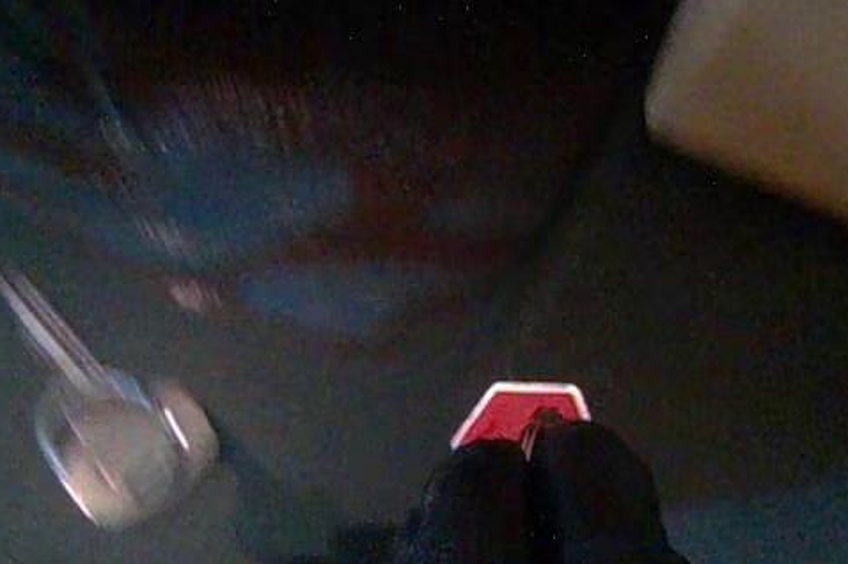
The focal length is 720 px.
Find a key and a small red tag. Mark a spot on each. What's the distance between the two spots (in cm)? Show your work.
Key: at (107, 440), depth ≈ 13.9 cm
Small red tag: at (520, 408), depth ≈ 12.0 cm
Difference in the image plane ≈ 7.9 cm
Depth difference = 13.9 - 12.0 = 1.9 cm
Distance = sqrt(difference in the image plane^2 + depth difference^2) = sqrt(7.9^2 + 1.9^2) = 8.1 cm
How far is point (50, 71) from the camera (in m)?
0.157
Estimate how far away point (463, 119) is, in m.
0.165
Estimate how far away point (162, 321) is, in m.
0.148
